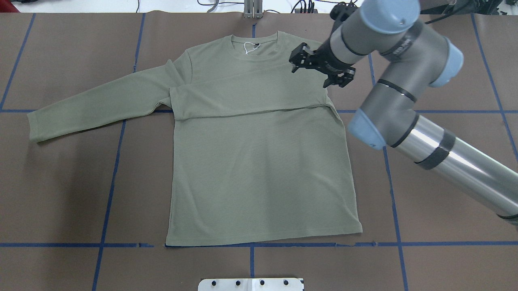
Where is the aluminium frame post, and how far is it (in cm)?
(253, 9), 99.2 cm
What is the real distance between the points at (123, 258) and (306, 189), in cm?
52.4
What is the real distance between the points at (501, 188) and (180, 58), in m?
0.91
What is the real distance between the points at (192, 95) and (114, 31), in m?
0.40
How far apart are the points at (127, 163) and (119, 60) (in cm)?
38.4
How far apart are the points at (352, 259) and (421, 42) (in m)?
0.55
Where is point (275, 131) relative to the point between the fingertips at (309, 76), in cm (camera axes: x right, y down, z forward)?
-8.0, 13.4, 14.0
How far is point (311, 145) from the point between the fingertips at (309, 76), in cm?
21.8
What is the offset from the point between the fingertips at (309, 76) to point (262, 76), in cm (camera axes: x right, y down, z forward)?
-12.2, -5.1, 20.8
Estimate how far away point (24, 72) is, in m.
0.94
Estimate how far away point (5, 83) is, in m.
0.92
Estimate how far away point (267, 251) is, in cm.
75.3
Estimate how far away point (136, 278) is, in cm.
72.5
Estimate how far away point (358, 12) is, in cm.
46.9
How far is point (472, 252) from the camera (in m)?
0.76
